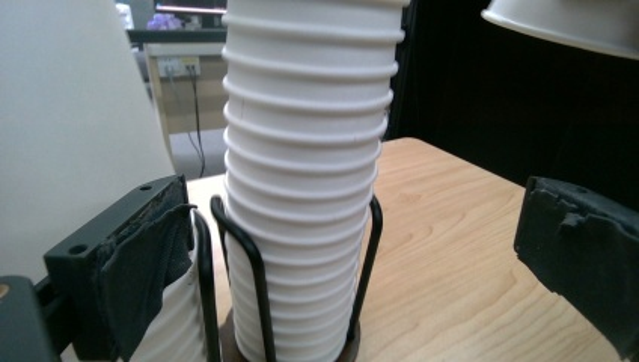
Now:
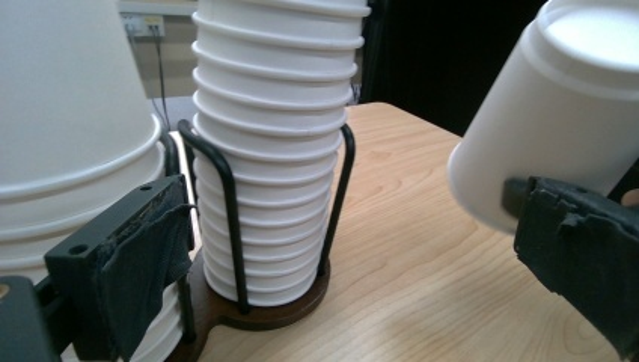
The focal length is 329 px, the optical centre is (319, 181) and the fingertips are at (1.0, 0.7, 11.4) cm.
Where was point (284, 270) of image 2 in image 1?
[313, 328]
